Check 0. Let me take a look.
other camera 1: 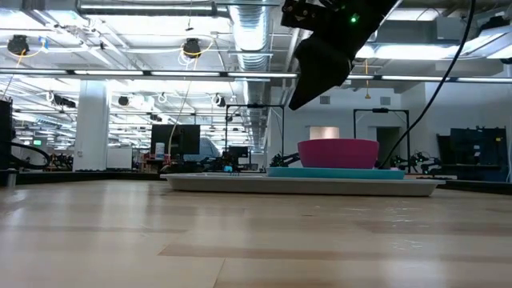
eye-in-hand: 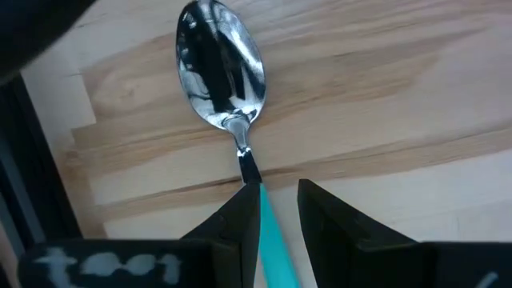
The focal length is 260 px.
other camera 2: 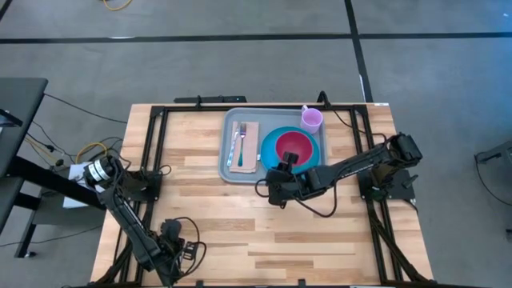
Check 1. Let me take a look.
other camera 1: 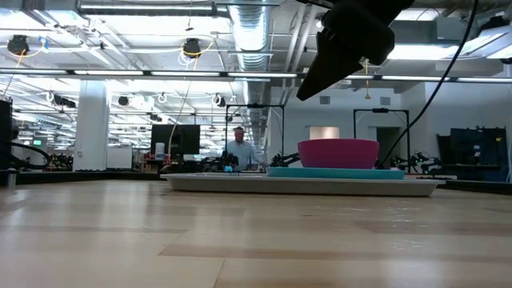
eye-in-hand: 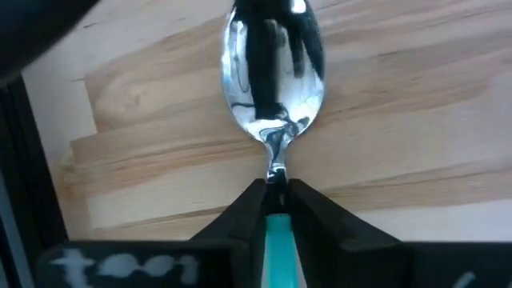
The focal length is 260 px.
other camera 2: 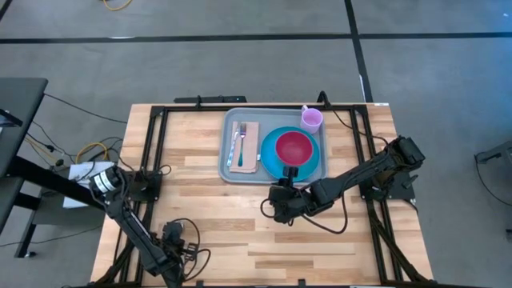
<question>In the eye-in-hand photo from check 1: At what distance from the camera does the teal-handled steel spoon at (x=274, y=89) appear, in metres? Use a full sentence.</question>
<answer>The camera sees the teal-handled steel spoon at (x=274, y=89) at a depth of 0.094 m.</answer>
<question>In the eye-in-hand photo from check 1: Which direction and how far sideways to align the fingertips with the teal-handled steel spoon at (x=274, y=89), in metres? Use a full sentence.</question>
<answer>The left/right displacement of the teal-handled steel spoon at (x=274, y=89) relative to the tool tip is 0.004 m left.</answer>
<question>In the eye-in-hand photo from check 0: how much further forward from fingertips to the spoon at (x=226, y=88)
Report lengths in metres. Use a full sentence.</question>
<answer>The approach-axis offset between the TCP and the spoon at (x=226, y=88) is 0.035 m.</answer>
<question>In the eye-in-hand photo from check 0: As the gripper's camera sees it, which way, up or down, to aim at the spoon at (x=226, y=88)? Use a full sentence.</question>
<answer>In my own camera frame, to point at the spoon at (x=226, y=88) I have to go up.</answer>
